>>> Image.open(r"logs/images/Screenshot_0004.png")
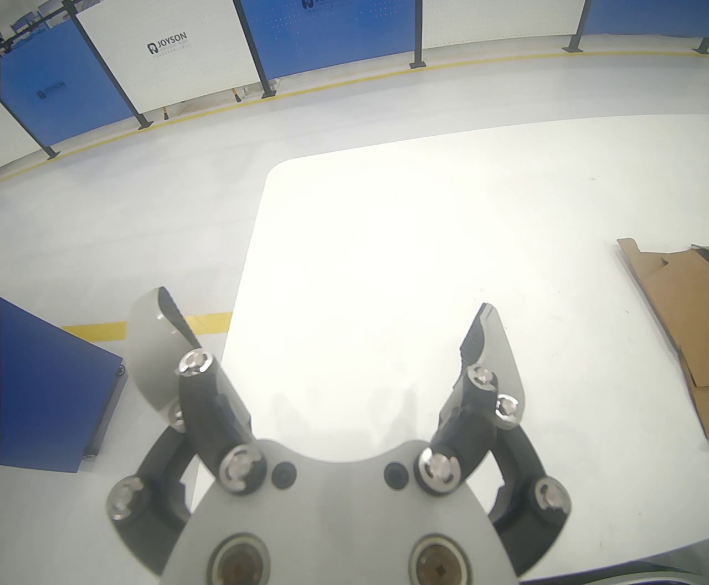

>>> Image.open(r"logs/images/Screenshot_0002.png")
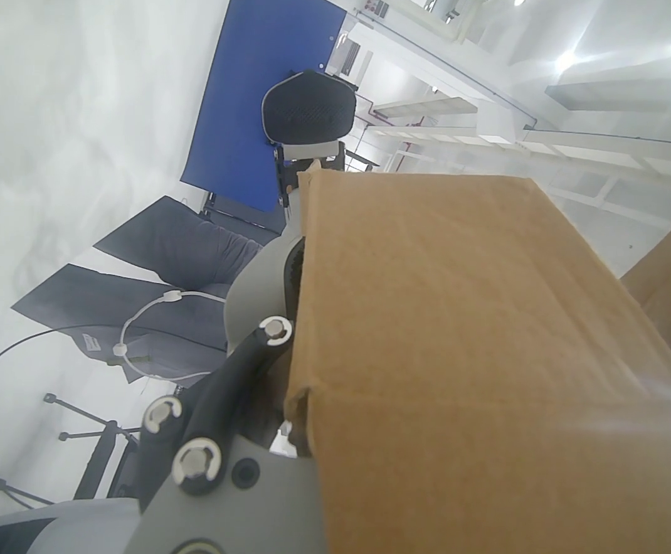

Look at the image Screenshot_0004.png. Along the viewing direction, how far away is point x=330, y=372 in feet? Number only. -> 1
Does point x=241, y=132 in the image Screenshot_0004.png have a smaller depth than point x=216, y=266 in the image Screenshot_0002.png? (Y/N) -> N.
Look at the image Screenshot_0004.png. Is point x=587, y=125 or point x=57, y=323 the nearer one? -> point x=587, y=125
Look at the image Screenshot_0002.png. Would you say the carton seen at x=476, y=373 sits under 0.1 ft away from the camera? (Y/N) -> N.
